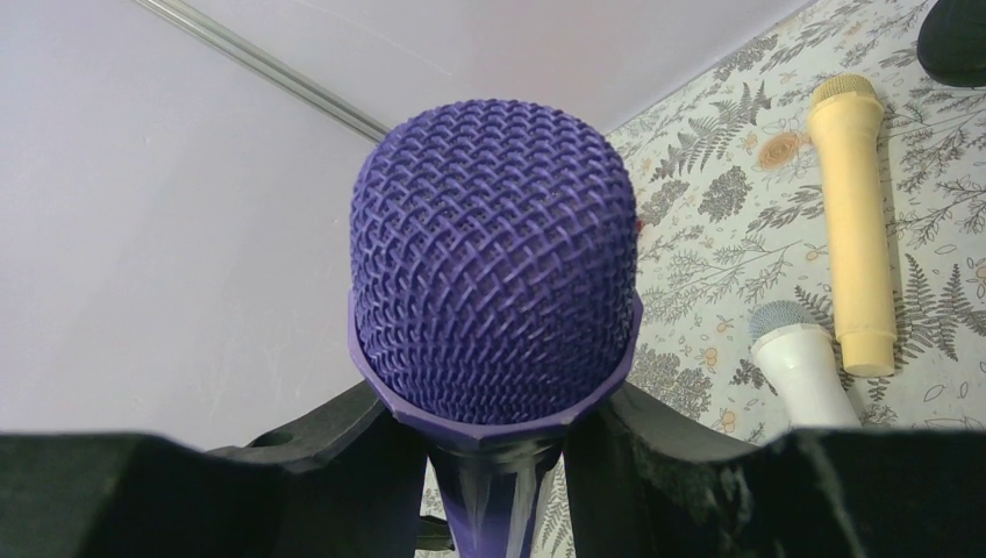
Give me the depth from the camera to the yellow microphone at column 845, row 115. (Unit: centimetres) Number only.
36.0
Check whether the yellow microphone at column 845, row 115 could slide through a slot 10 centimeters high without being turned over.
Yes
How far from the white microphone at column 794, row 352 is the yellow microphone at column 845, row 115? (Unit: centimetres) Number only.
18.3
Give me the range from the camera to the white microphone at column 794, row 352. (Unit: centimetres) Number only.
31.5
